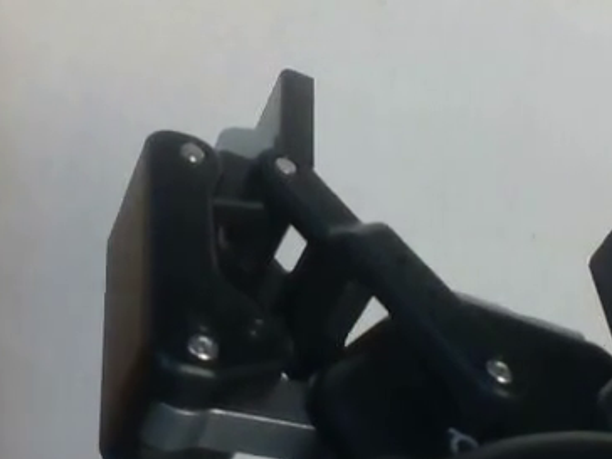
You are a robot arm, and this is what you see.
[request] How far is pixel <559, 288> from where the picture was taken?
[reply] 50.6 centimeters
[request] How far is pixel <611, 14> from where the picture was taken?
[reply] 46.4 centimeters
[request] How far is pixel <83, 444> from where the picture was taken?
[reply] 46.5 centimeters
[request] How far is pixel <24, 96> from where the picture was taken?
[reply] 40.9 centimeters
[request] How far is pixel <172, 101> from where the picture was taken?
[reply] 42.5 centimeters
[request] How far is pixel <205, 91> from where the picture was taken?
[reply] 42.7 centimeters
